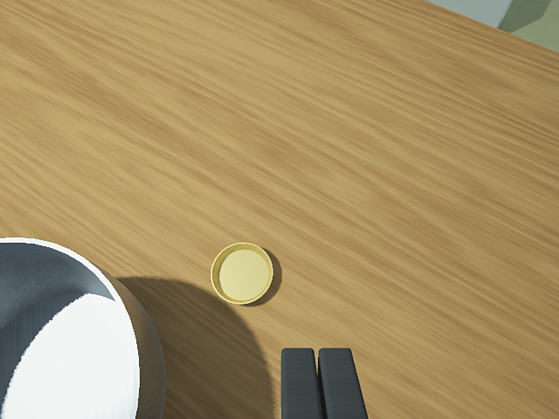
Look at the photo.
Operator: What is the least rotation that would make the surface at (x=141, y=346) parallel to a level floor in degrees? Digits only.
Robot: 90
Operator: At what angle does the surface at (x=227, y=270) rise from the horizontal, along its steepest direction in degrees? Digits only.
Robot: 0
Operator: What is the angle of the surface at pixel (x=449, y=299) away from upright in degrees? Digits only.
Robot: 90
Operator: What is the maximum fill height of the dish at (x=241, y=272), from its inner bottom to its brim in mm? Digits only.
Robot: 9
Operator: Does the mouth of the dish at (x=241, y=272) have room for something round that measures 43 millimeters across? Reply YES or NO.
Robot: YES.
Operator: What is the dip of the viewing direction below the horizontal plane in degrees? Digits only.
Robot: 68
